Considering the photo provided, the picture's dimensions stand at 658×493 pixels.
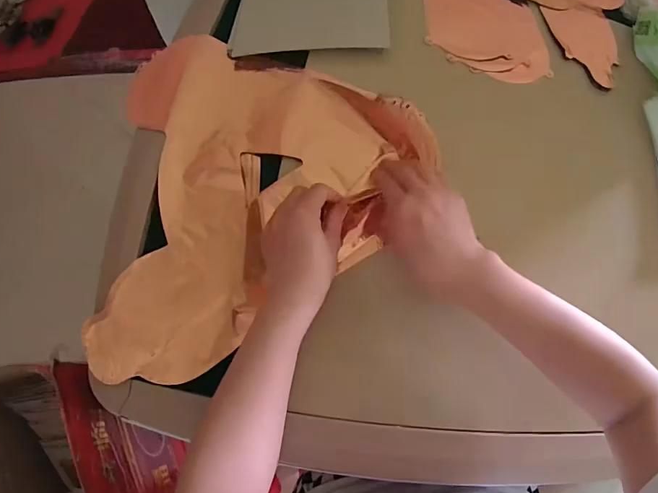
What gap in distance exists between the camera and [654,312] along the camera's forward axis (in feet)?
1.370

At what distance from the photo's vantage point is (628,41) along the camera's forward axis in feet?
1.683

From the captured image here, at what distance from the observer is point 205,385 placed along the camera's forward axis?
1.435 ft

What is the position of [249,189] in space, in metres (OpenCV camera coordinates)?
(-0.086, -0.061, 0.472)

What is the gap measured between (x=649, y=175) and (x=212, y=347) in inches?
21.85

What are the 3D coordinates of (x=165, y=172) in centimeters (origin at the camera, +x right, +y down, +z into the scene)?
(-18.5, -8.2, 47.1)

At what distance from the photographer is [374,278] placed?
1.374 feet

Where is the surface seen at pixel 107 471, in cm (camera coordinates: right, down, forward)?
(-28.6, 27.5, 45.3)

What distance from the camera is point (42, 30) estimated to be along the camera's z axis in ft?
5.637

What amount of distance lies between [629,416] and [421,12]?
0.531 m

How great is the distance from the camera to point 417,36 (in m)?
0.515

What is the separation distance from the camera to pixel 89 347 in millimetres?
413

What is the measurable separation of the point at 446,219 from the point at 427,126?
5.63 inches

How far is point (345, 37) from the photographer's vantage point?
501mm

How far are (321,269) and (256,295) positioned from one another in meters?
0.093

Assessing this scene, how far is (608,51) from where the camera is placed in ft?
1.650

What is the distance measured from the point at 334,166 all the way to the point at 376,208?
62mm
